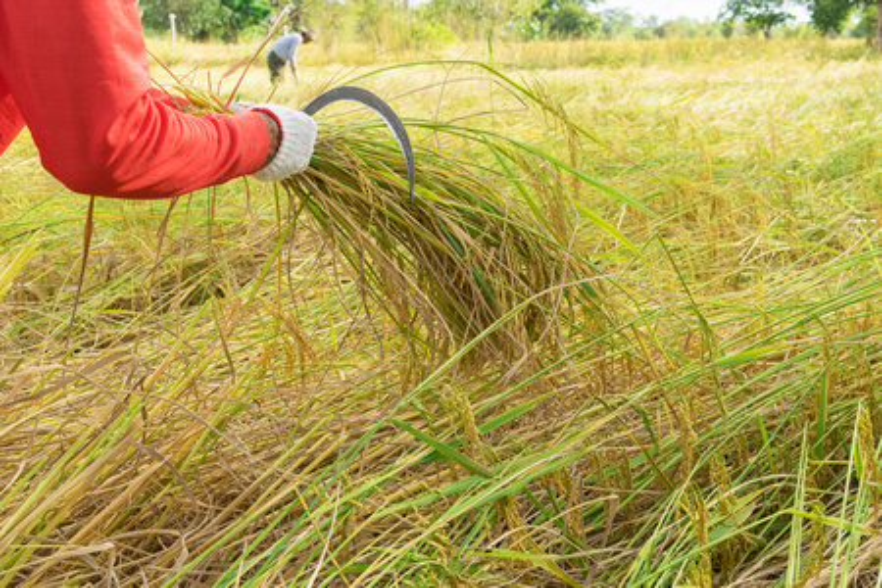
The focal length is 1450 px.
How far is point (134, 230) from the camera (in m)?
3.213
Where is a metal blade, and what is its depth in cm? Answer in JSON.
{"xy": [379, 110], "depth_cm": 207.4}
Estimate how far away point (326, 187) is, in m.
2.163
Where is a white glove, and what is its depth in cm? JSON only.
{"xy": [289, 142], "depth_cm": 200.1}
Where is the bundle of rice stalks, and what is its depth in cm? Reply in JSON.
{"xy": [455, 232], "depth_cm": 218.4}
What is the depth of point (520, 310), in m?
2.277
